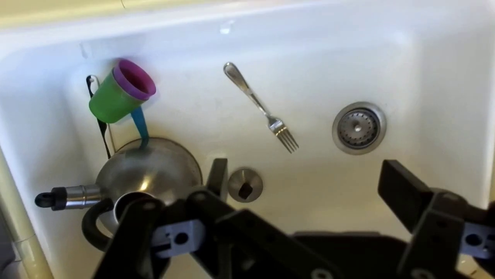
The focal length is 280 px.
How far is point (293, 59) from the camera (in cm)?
53.6
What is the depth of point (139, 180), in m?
0.468
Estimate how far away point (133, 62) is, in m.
0.520
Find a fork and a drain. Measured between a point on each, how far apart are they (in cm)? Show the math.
Fork: at (279, 129), depth: about 56.9 cm
Drain: at (360, 123), depth: about 57.7 cm
Gap across the image: about 16.6 cm
Depth gap = 57.7 - 56.9 = 0.8 cm
Distance = sqrt(gap across the image^2 + depth gap^2) = sqrt(16.6^2 + 0.8^2) = 16.6 cm
